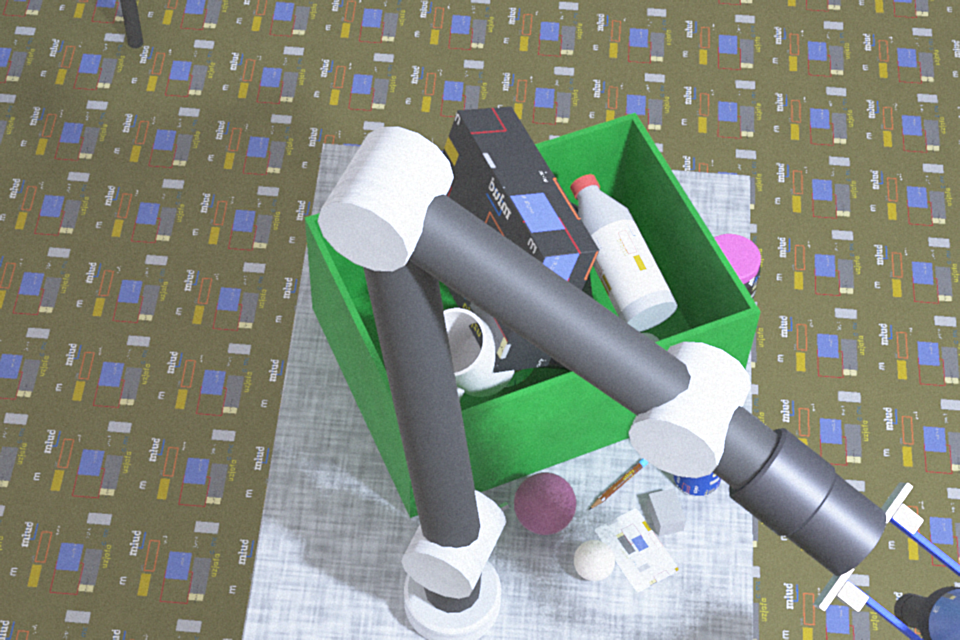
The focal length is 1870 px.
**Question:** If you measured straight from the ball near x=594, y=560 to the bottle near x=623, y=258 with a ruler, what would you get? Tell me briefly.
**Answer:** approx 0.32 metres

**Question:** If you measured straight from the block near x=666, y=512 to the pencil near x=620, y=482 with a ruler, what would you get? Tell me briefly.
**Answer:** approx 0.07 metres

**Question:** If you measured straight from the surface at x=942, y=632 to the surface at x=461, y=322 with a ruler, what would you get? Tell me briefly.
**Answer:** approx 0.65 metres

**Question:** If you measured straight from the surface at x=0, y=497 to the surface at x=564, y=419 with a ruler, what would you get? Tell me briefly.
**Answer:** approx 1.17 metres

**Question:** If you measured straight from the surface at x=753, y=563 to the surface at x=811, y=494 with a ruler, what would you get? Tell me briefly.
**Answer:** approx 1.29 metres

